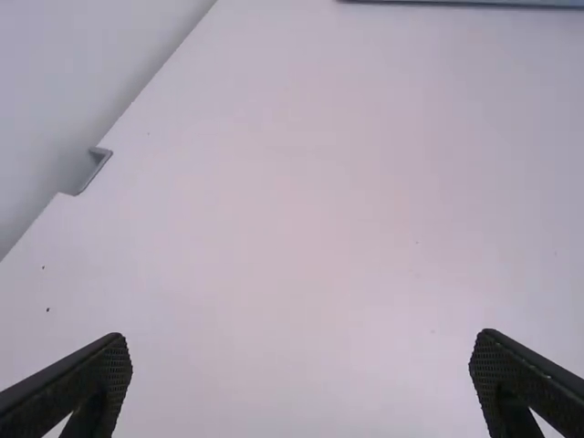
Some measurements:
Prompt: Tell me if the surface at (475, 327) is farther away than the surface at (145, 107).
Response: No

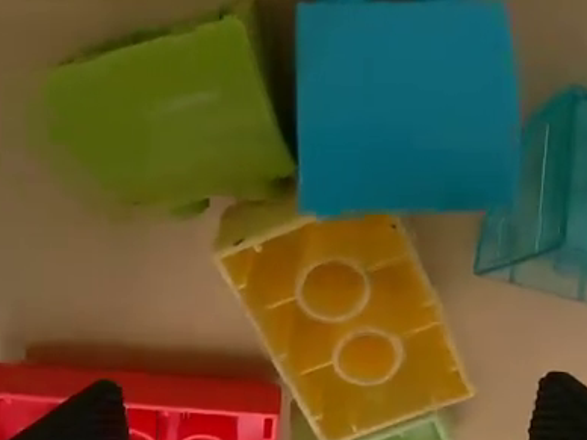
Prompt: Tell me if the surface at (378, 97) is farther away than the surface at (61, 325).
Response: No

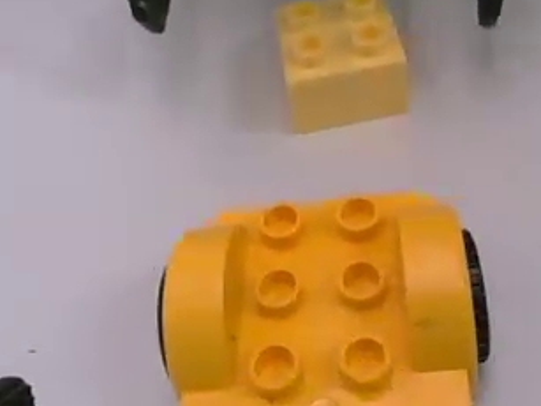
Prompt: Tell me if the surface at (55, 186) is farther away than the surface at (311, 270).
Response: Yes

